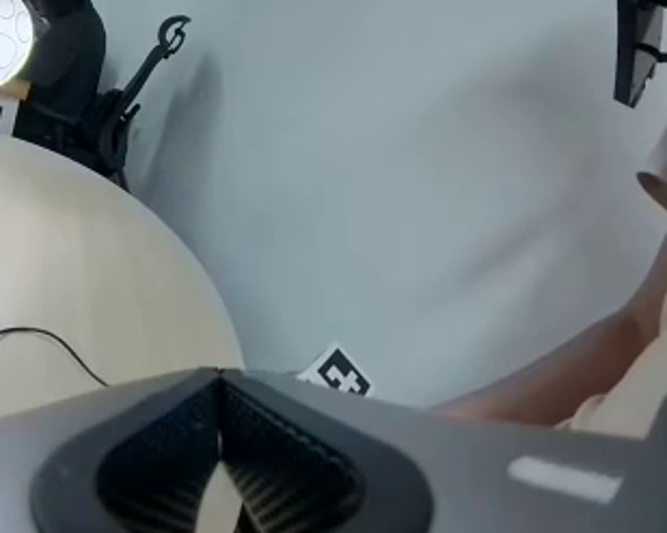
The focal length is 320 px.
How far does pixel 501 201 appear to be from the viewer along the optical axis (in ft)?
2.037

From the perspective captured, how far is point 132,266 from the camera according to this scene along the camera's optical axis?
487mm

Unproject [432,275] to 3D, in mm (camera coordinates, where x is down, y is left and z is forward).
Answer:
(19, -201, 697)

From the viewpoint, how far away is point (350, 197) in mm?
814

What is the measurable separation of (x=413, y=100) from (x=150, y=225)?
0.657 metres

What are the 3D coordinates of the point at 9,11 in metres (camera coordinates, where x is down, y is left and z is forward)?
(-0.267, 0.314, 0.160)

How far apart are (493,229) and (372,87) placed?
448 millimetres

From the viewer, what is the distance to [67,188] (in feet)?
1.628

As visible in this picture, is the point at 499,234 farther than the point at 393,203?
No

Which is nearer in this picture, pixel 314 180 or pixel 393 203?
pixel 393 203

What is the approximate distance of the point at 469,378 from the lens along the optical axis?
0.641 m

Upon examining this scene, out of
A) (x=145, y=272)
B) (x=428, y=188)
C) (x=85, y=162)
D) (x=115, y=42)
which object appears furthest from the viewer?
(x=115, y=42)

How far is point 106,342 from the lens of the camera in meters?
0.360

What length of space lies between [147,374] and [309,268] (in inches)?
21.55

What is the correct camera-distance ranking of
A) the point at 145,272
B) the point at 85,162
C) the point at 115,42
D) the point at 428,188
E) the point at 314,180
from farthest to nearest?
the point at 115,42 > the point at 85,162 > the point at 314,180 > the point at 428,188 > the point at 145,272

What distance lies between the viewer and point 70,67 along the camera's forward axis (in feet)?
2.594

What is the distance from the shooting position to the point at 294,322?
2.926ft

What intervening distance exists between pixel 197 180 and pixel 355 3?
85.8 cm

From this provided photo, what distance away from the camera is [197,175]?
1.197 m

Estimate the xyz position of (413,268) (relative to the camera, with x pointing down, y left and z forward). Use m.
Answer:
(0.006, -0.167, 0.720)

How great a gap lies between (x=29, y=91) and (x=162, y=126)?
767 millimetres

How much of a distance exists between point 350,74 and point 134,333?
815mm
